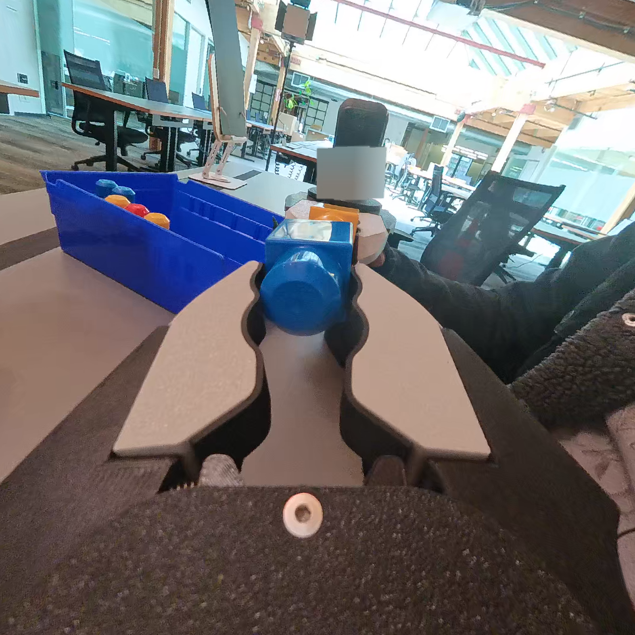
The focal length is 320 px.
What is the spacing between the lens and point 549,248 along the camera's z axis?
4130 millimetres

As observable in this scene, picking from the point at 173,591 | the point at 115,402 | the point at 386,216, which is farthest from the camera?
the point at 386,216

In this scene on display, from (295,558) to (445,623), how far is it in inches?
0.77

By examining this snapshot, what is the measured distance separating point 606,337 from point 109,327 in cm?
45.7

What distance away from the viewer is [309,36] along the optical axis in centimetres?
257.8

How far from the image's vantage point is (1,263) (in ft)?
1.20

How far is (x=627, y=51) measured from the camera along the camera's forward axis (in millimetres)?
3784

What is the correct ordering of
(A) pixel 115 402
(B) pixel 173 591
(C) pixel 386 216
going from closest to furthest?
1. (B) pixel 173 591
2. (A) pixel 115 402
3. (C) pixel 386 216

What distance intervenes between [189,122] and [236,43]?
3.01m

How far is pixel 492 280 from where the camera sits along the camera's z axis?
3.49 meters

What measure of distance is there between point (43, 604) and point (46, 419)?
0.25 m

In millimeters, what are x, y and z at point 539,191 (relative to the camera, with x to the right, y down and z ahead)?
(660, -382, 960)

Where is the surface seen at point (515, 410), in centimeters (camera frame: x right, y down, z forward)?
(4.3, 1.9, 7.4)

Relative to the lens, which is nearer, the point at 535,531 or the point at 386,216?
the point at 535,531

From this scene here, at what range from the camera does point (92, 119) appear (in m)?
2.77

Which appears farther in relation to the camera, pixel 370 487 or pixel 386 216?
pixel 386 216

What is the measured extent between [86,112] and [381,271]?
3.65 metres

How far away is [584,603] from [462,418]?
0.03 metres

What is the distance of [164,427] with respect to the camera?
0.07 meters

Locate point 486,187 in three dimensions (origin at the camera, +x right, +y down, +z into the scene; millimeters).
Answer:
(631, -494, 1196)

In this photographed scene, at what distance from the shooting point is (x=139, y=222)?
330 mm

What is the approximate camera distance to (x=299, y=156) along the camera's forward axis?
2.61 metres

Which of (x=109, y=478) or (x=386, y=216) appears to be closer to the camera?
(x=109, y=478)
